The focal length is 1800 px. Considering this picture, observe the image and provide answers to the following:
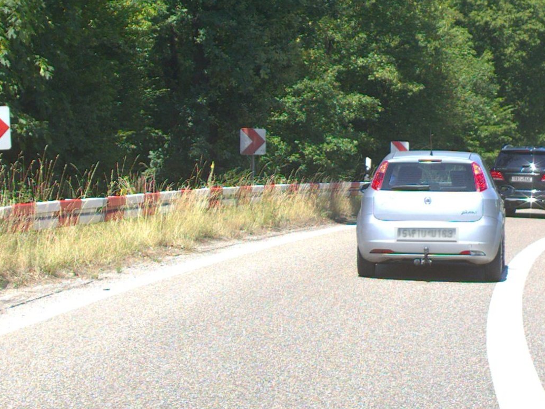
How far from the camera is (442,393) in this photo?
10.8 metres

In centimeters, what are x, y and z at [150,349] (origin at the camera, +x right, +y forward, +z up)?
(-85, 1261, -100)

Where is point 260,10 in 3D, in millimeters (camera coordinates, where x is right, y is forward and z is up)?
(-236, 35749, 3816)

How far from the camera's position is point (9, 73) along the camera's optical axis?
83.8 feet

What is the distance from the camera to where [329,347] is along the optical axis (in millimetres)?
13012

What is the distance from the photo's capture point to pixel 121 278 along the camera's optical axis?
18.3 metres

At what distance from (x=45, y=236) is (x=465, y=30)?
2058 inches

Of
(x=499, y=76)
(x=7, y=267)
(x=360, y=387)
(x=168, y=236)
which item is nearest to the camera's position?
(x=360, y=387)

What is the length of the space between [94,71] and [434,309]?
559 inches

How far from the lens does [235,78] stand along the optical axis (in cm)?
3591

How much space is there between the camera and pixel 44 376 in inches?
433

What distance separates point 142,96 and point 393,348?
19.8 meters

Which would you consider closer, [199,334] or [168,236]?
[199,334]

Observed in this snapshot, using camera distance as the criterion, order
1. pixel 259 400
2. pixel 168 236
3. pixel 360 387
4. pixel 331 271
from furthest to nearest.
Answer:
1. pixel 168 236
2. pixel 331 271
3. pixel 360 387
4. pixel 259 400

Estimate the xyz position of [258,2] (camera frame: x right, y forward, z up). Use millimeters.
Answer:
(-272, 35588, 3962)

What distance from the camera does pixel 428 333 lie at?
46.3 feet

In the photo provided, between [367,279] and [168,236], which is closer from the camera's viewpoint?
[367,279]

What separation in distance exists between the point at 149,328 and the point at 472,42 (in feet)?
192

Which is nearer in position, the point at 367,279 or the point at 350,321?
the point at 350,321

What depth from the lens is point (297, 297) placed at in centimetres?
1705

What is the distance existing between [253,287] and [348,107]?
38.0 meters

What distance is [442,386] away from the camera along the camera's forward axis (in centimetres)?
1108

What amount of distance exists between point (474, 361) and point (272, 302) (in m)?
4.12
